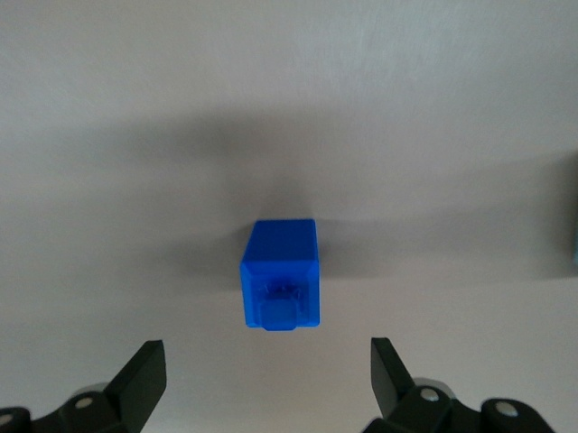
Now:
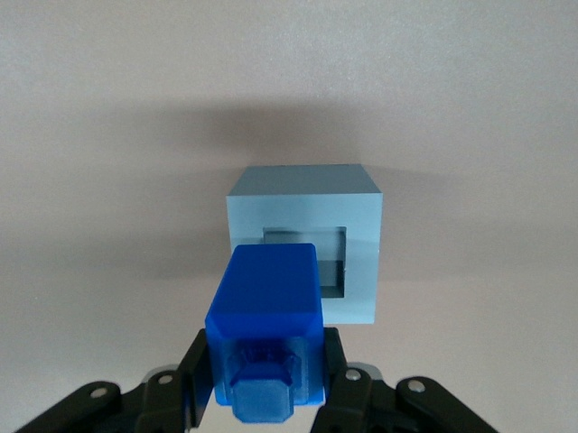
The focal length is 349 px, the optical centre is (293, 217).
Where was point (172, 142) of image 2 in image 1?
[503, 130]
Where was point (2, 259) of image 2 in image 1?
hidden
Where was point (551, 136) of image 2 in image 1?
out of view
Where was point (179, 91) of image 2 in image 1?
[522, 70]
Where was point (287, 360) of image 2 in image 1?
moved
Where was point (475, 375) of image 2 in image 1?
out of view
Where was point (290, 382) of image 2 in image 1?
moved
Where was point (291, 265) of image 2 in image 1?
moved
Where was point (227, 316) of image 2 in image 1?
moved
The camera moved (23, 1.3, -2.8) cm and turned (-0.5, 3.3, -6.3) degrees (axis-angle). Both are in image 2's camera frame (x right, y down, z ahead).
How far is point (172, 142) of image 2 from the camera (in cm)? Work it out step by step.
Same point in image 1: (503, 130)
Lens distortion: small
Without the rotation = (503, 130) rotated by (0.5, -3.3, 6.3) degrees = (485, 151)
Shift in x = 485 - 172 = 313 px
Pixels from centre = 485 - 293 = 192 px
Depth = (focal length * move right - pixels from centre * move ahead) / shift = (349 * 23 - 192 * (-2.8)) / 313 = (8027 - (-537.6)) / 313 = 8564.6 / 313 = 27.4 cm
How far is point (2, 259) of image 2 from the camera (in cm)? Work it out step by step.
Same point in image 1: hidden, so can't triangulate
Depth ~ 31.0 cm
